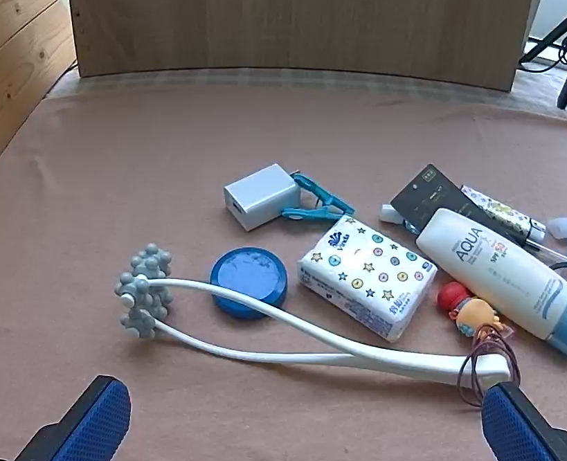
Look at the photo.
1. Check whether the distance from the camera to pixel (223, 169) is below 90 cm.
yep
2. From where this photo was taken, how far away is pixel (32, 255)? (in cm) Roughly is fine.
approx. 30 cm
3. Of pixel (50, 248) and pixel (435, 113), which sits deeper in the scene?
pixel (435, 113)
